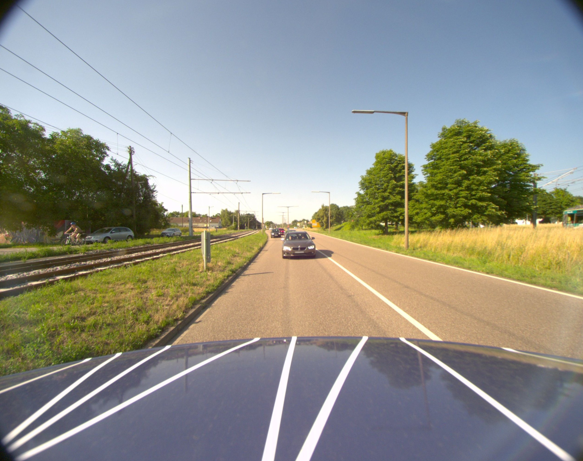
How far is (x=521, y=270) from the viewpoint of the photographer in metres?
6.89

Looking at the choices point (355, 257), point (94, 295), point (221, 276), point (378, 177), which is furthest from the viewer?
point (378, 177)

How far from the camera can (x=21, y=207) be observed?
19.3 metres

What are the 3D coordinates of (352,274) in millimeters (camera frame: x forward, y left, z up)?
(7496, -2189, -1571)

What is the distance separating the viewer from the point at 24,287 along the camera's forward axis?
558 centimetres

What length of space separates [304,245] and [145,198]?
27.9 meters

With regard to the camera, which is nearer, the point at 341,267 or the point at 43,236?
the point at 341,267

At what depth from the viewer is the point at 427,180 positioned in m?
18.6

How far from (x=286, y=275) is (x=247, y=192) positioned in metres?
21.5

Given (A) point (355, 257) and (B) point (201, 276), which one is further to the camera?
(A) point (355, 257)

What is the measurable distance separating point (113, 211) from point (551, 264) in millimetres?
33856

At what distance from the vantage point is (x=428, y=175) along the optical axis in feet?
68.4

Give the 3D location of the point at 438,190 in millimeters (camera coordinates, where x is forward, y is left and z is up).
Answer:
(18983, -13499, 3610)

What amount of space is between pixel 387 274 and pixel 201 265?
6.33 meters

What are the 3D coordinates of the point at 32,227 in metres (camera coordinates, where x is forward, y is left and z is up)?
(19.91, 24.07, 0.23)

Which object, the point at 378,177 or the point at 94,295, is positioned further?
the point at 378,177

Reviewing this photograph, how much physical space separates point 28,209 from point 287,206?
5802cm

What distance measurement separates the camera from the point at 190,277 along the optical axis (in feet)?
19.9

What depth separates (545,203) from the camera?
4863 cm

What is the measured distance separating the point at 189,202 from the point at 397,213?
25.2 metres

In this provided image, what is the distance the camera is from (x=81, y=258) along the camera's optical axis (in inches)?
435

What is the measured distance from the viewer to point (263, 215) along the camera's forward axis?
42.8m

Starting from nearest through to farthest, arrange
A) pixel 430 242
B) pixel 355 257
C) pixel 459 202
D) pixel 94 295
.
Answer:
pixel 94 295
pixel 355 257
pixel 430 242
pixel 459 202
